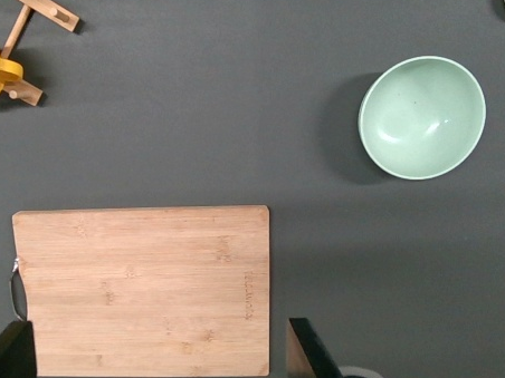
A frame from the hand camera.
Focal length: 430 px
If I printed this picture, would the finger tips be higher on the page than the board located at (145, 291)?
No.

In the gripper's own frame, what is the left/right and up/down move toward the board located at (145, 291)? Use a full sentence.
Move the gripper 49 mm to the left and 115 mm down.

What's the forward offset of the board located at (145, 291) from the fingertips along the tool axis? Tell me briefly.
Approximately 399 mm.

